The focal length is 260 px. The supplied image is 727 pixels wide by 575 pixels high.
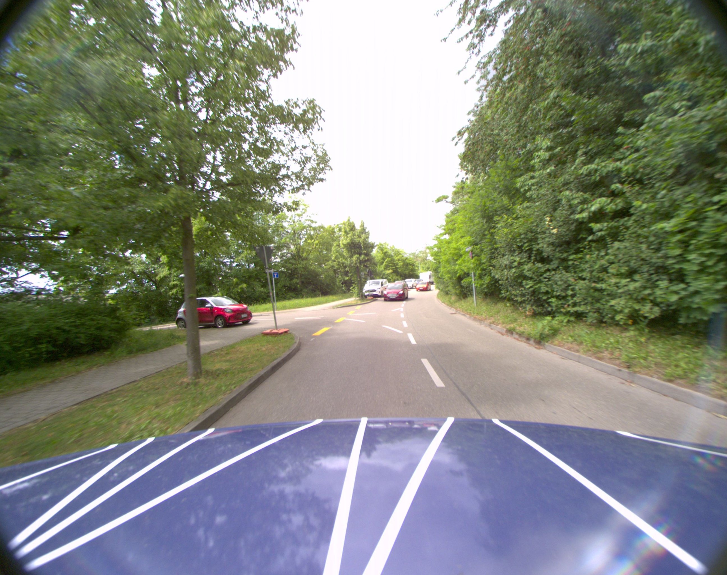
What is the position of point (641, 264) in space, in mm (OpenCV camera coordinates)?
(4371, -413, 4031)

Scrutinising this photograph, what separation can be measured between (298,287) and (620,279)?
28635 mm

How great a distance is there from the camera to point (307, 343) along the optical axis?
25.8 feet

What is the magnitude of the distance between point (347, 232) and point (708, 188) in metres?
20.7

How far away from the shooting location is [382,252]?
5562cm

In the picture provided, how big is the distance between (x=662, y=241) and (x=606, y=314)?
6.04 feet

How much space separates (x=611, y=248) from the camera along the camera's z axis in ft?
14.9

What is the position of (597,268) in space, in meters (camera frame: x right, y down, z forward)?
(4.66, -0.44, 5.12)

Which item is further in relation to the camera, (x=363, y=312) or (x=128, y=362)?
(x=363, y=312)

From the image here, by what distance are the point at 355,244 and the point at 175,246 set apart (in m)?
18.3

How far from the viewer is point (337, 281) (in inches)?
1394

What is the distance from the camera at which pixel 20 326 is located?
5232mm

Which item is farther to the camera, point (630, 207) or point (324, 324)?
point (324, 324)

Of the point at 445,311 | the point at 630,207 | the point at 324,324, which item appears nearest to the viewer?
the point at 630,207

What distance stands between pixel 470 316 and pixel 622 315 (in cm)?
695

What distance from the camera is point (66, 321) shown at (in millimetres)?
5821

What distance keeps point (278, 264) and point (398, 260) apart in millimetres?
34810

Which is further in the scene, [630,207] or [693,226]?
[630,207]

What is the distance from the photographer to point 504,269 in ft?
24.9

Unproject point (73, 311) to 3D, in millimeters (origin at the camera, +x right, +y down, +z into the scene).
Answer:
(-7088, 514, 6203)

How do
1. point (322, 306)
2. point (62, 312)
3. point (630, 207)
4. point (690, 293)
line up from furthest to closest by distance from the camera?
point (322, 306) > point (62, 312) > point (630, 207) > point (690, 293)

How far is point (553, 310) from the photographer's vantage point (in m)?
6.02

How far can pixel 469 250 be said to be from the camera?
11562 millimetres
